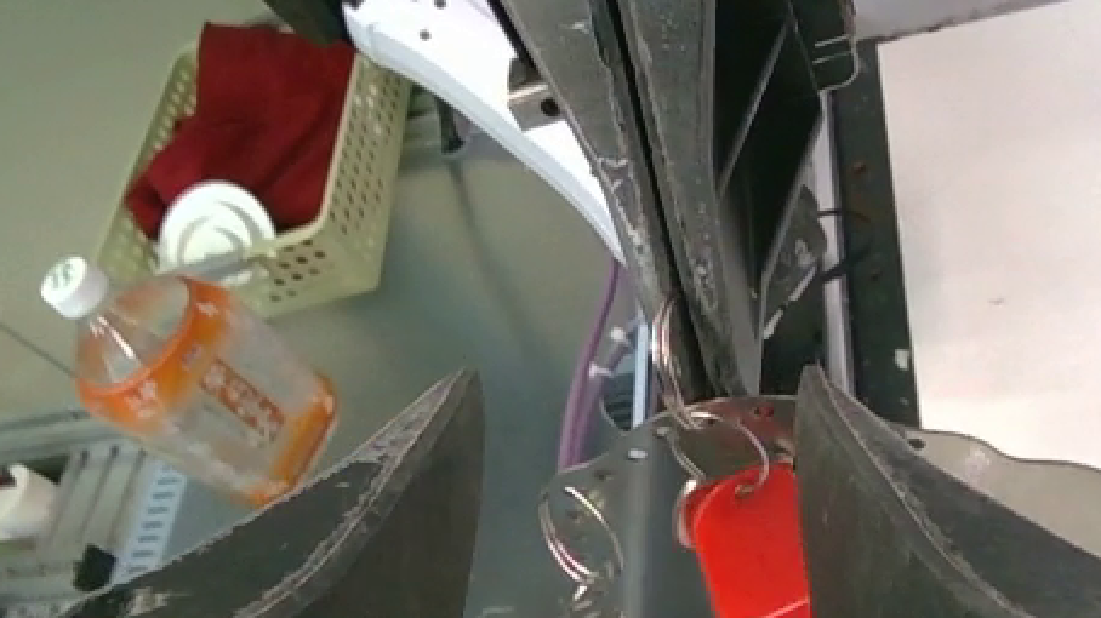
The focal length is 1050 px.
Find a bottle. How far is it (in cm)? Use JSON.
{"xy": [190, 376], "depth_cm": 58.9}
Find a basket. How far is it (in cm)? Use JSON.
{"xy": [318, 262], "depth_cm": 74.0}
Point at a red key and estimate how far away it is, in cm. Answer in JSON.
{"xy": [740, 510], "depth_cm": 17.7}
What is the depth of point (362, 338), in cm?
74.4
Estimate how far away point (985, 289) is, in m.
0.591
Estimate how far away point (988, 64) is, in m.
0.690
